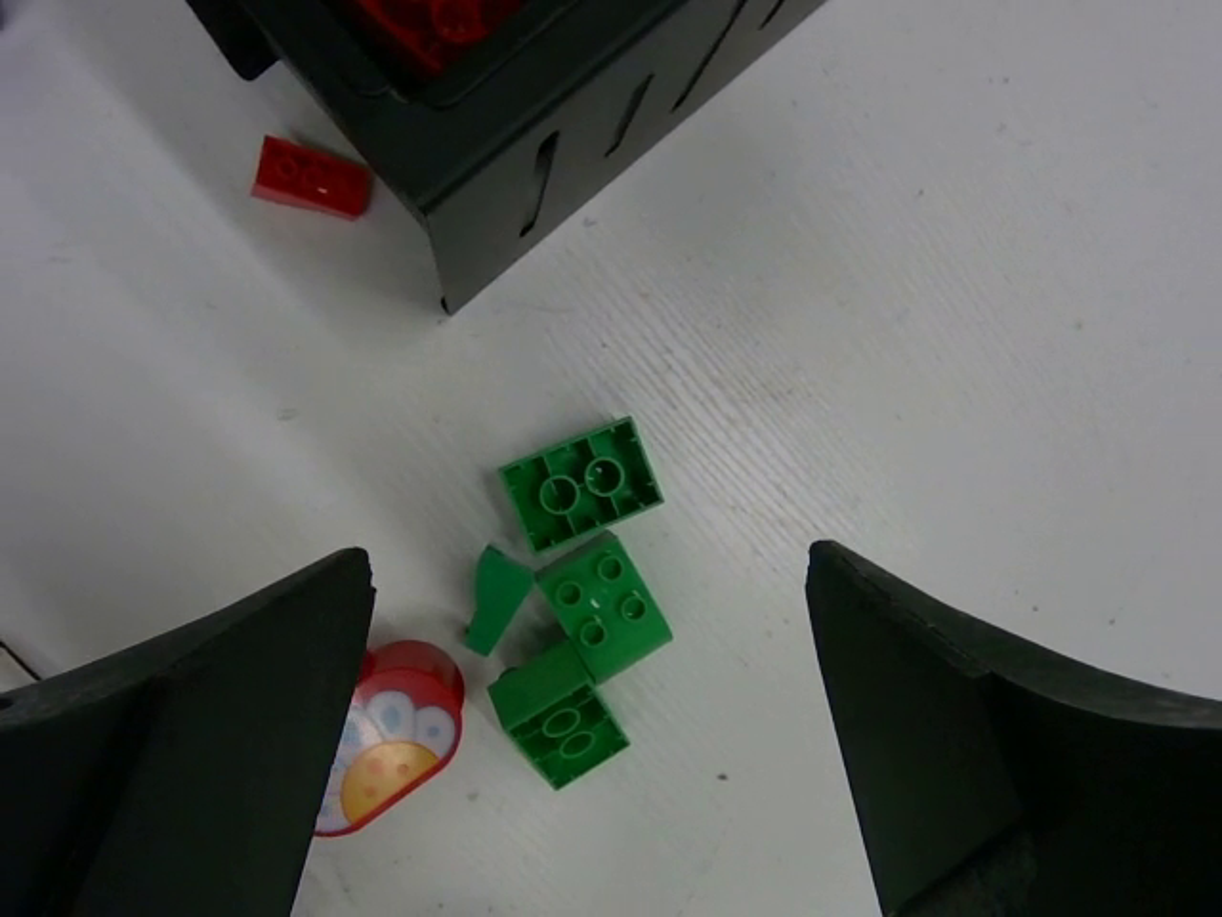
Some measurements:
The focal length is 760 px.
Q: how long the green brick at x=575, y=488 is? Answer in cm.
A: 4.6 cm
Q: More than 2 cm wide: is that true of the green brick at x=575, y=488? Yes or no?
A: yes
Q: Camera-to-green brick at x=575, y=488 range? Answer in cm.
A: 25.1 cm
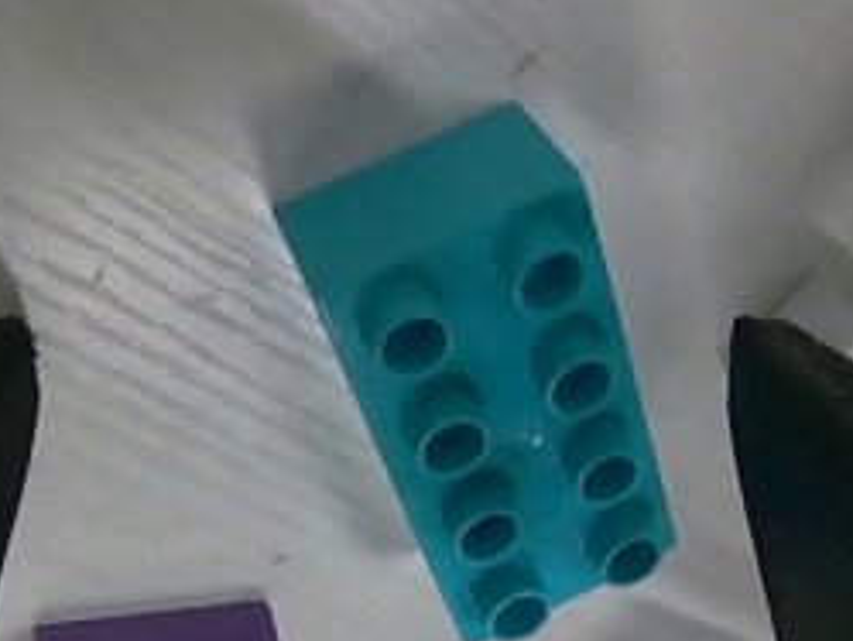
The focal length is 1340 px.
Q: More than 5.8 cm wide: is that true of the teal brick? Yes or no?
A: no
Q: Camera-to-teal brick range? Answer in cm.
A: 14.1 cm
